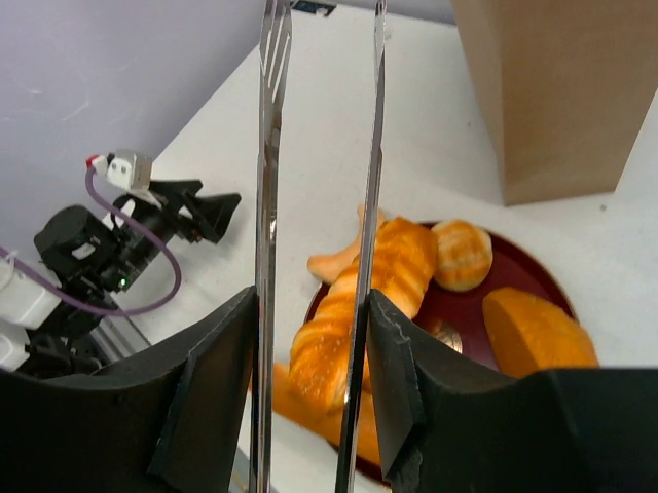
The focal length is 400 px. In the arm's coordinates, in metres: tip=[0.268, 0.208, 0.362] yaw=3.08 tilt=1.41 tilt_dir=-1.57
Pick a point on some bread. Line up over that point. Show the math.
Bread: at (465, 261)
Spot straight below the gripper: (432, 416)
Gap right in the image ≈ 0.059 m
Gap up in the image ≈ 0.149 m
Image right, in the arm's axes = (cos(yaw), sin(yaw)) = (cos(3.08), sin(3.08)) = (-0.998, 0.062)
Image up, in the arm's axes = (-sin(yaw), cos(yaw)) = (-0.062, -0.998)
Move = gap right * image right + gap up * image up = 0.059 * (-0.998, 0.062) + 0.149 * (-0.062, -0.998) = (-0.068, -0.145) m
Target = tip + move = (0.268, 0.208) + (-0.068, -0.145) = (0.200, 0.063) m
Distance to move = sqrt((-0.068)^2 + (-0.145)^2) = 0.160 m
Lined up before moving (within 0.02 m)? 0.160 >= 0.02, so no
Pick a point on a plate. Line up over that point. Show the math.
Plate: at (515, 269)
Spot straight below the gripper: (432, 416)
Gap right in the image ≈ 0.113 m
Gap up in the image ≈ 0.151 m
Image right, in the arm's axes = (cos(yaw), sin(yaw)) = (cos(3.08), sin(3.08)) = (-0.998, 0.062)
Image up, in the arm's axes = (-sin(yaw), cos(yaw)) = (-0.062, -0.998)
Move = gap right * image right + gap up * image up = 0.113 * (-0.998, 0.062) + 0.151 * (-0.062, -0.998) = (-0.122, -0.144) m
Target = tip + move = (0.268, 0.208) + (-0.122, -0.144) = (0.146, 0.064) m
Distance to move = sqrt((-0.122)^2 + (-0.144)^2) = 0.189 m
Lined up before moving (within 0.02 m)? 0.189 >= 0.02, so no
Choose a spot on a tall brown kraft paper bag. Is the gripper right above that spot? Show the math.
Tall brown kraft paper bag: at (562, 69)
Spot straight below the gripper: (432, 416)
Gap right in the image ≈ 0.156 m
Gap up in the image ≈ 0.222 m
Image right, in the arm's axes = (cos(yaw), sin(yaw)) = (cos(3.08), sin(3.08)) = (-0.998, 0.062)
Image up, in the arm's axes = (-sin(yaw), cos(yaw)) = (-0.062, -0.998)
Move = gap right * image right + gap up * image up = 0.156 * (-0.998, 0.062) + 0.222 * (-0.062, -0.998) = (-0.169, -0.212) m
Target = tip + move = (0.268, 0.208) + (-0.169, -0.212) = (0.099, -0.004) m
Distance to move = sqrt((-0.169)^2 + (-0.212)^2) = 0.271 m
Lined up (within 0.02 m)? 0.271 >= 0.02, so no
